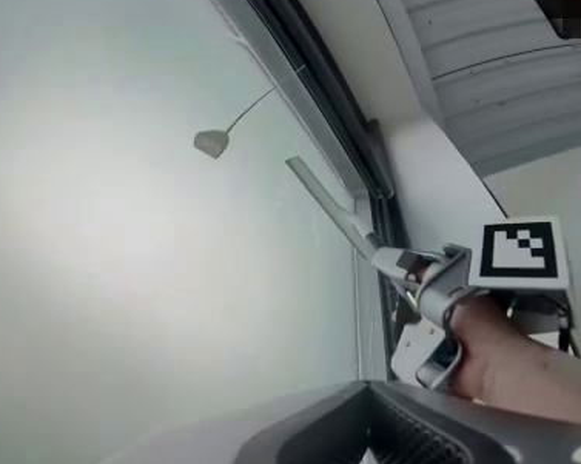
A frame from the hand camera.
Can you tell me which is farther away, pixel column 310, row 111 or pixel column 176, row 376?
pixel column 310, row 111
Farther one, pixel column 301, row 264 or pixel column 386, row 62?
pixel column 386, row 62
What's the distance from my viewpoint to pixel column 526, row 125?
about 41.6 inches
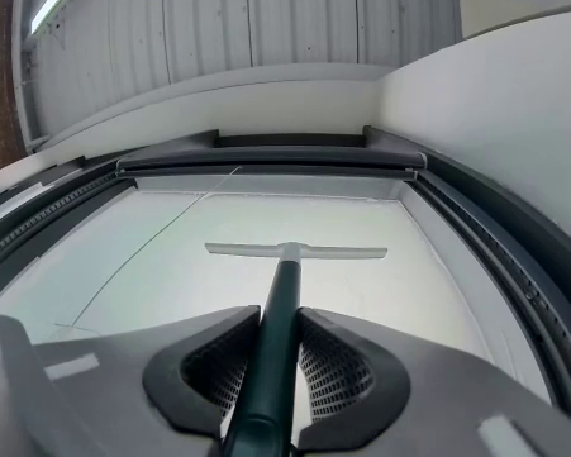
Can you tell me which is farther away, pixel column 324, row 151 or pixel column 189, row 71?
pixel column 189, row 71
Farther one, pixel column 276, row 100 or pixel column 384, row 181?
pixel column 276, row 100
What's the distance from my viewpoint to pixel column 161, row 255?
about 10.6 inches
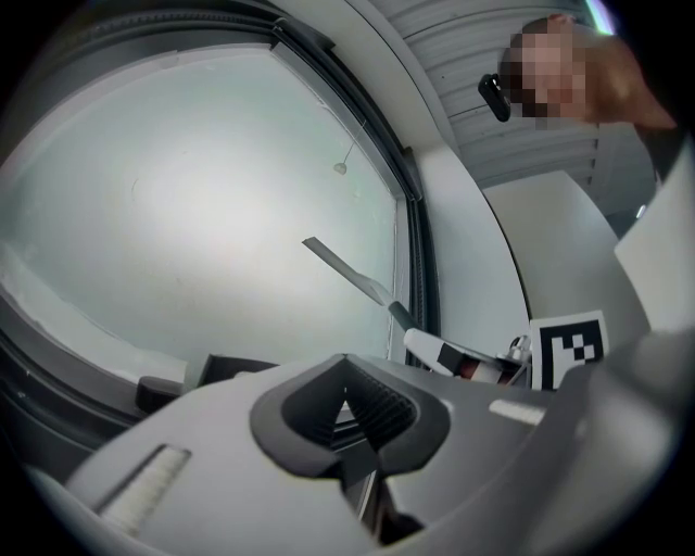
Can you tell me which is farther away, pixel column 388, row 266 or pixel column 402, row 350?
pixel column 388, row 266
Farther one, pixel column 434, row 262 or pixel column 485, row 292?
pixel column 434, row 262
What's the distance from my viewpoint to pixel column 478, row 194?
about 19.9 inches
